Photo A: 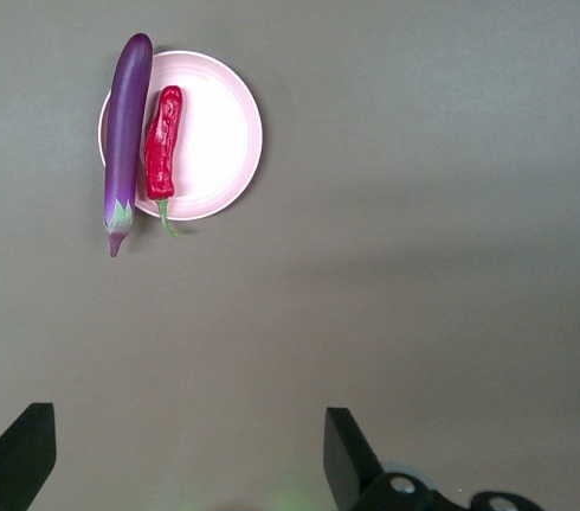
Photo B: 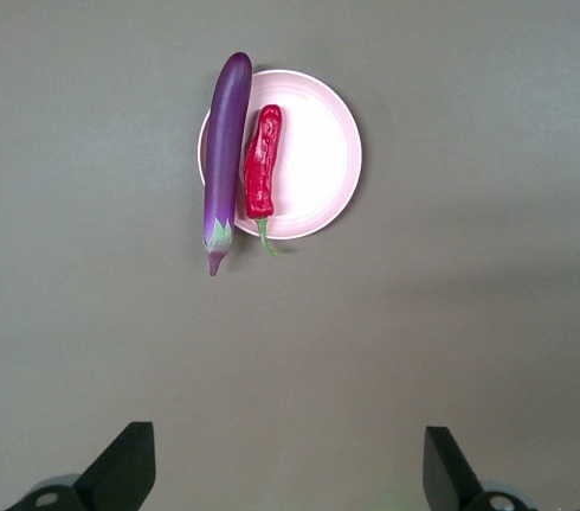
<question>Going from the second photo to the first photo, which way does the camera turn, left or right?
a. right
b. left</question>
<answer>a</answer>
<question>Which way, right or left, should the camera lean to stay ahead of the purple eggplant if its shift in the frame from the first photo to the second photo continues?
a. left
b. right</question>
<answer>b</answer>
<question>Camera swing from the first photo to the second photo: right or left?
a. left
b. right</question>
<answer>a</answer>
